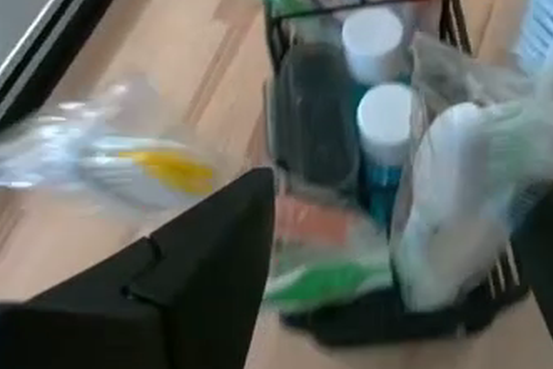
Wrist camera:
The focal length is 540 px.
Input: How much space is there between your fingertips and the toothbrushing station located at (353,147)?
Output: 7.6cm
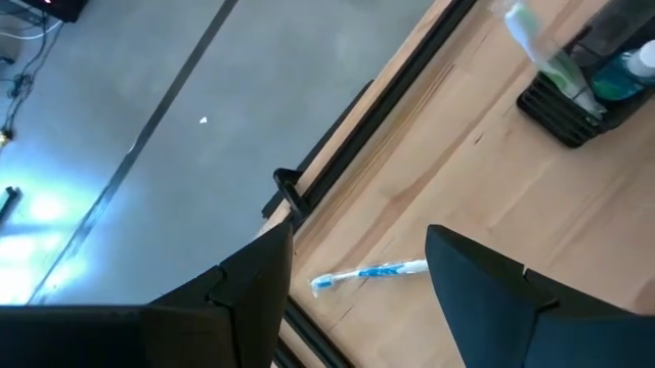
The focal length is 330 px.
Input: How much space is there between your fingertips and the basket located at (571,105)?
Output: 31.9cm
